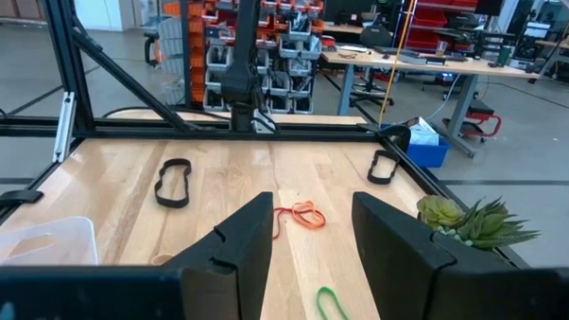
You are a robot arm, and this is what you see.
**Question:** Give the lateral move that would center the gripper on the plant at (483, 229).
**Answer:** Right: 24.5 centimetres

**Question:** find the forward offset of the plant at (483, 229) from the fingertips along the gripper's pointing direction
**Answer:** 23.1 centimetres

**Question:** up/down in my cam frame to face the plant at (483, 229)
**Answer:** Down

